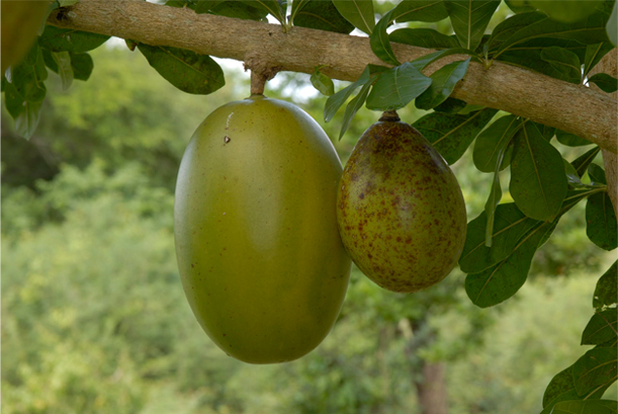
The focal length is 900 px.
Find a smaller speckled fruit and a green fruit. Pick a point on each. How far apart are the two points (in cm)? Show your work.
Smaller speckled fruit: at (400, 209), depth ~ 74.0 cm
Green fruit: at (260, 229), depth ~ 78.3 cm
Gap in the image plane ~ 11.8 cm
Depth gap = 78.3 - 74.0 = 4.3 cm
Distance = sqrt(gap in the image plane**2 + depth gap**2) = sqrt(11.8**2 + 4.3**2) = 12.6 cm
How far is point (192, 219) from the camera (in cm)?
80.3
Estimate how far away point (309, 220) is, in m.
0.793
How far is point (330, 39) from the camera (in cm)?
76.9
